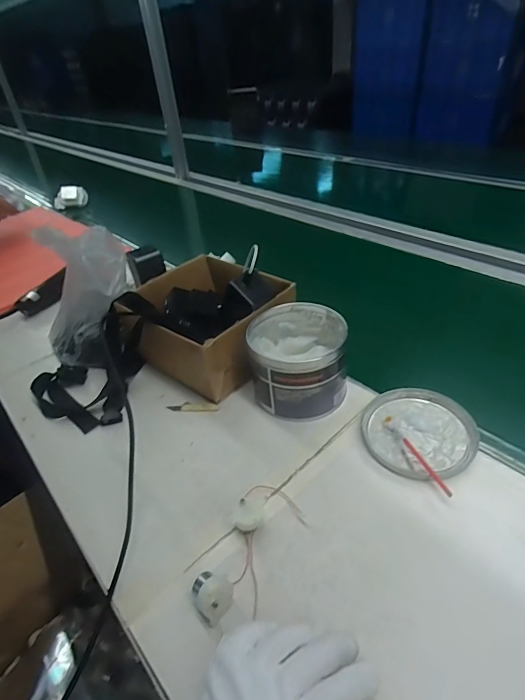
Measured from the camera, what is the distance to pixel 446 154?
2.492m

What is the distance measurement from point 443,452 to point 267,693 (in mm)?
304

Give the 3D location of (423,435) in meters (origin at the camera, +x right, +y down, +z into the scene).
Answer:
(0.193, 0.103, 0.486)

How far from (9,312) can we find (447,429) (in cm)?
77.9

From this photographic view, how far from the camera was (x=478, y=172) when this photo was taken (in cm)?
239.9

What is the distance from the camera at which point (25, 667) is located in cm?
61.7

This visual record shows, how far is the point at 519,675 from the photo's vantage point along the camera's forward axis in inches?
11.97

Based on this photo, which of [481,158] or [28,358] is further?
[481,158]

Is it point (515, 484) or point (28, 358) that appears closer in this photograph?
point (515, 484)

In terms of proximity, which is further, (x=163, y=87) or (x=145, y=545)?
(x=163, y=87)

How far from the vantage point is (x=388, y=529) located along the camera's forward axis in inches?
15.58

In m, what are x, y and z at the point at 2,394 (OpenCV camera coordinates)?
(-0.390, 0.067, 0.608)

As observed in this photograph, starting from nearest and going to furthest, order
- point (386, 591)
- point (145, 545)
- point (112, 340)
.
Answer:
point (386, 591)
point (145, 545)
point (112, 340)

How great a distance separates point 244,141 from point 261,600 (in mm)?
2119

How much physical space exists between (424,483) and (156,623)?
293 mm

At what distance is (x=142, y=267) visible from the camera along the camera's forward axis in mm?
666

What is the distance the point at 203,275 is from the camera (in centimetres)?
69.3

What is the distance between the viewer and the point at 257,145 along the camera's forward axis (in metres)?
2.047

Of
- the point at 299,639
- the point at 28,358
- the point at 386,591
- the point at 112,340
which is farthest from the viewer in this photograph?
the point at 28,358

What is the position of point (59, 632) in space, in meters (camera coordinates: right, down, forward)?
(-0.319, 0.444, 0.635)

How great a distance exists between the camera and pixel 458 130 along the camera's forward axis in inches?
94.49

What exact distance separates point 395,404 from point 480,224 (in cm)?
241.6

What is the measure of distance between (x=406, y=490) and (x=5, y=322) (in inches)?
29.17
